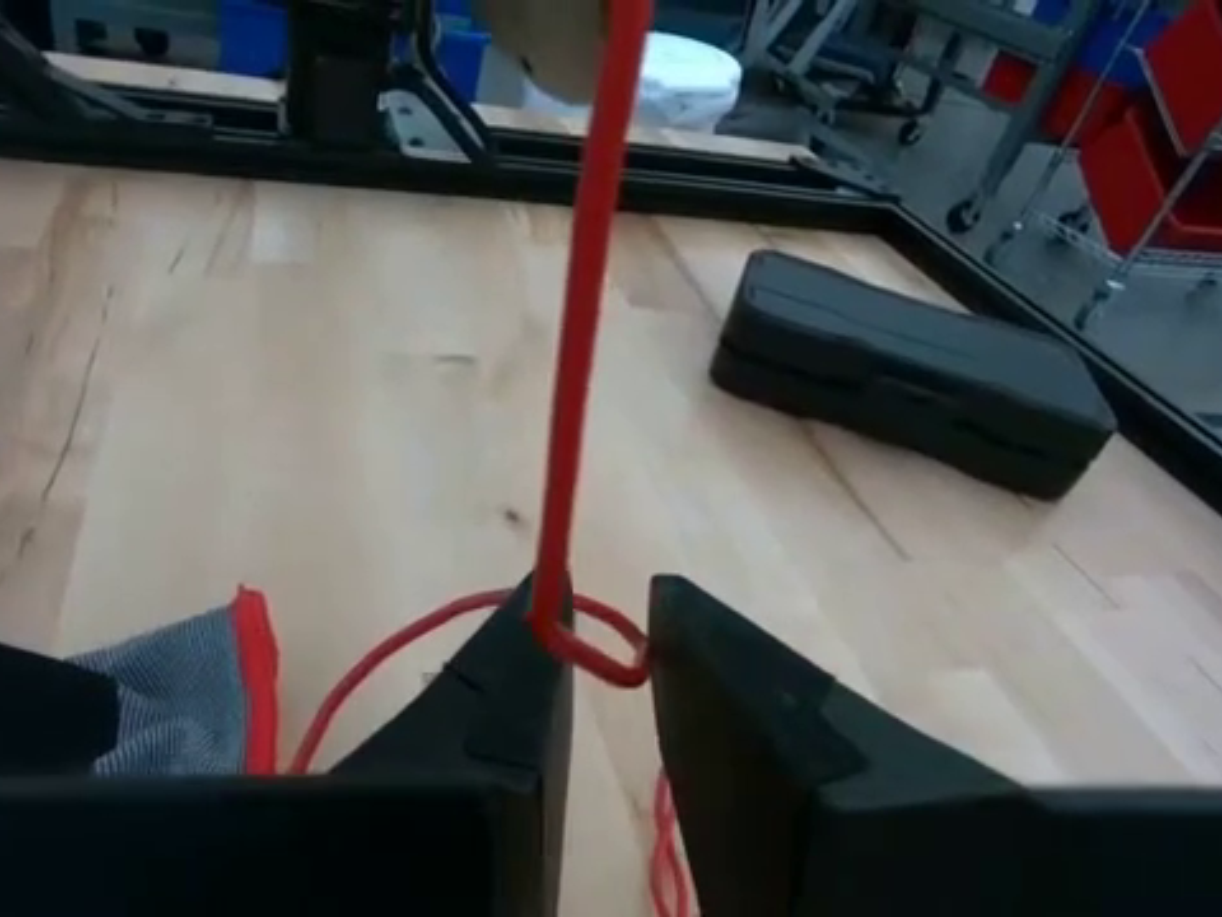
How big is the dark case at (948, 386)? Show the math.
Real size ≈ 15.4 cm
Endpoints: (730, 313), (1107, 439)
Size in the image = sqrt((1107 - 730)^2 + (439 - 313)^2) = 397 px
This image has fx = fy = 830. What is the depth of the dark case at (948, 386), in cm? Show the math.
Depth = focal length * real size / size in the image = 830 * 15.4 / 397 = 32.2 cm
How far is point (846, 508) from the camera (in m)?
0.31
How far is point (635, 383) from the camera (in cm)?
35.1
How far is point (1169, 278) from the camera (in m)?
3.09
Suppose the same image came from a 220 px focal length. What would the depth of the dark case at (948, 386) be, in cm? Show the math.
Depth = focal length * real size / size in the image = 220 * 15.4 / 397 = 8.5 cm
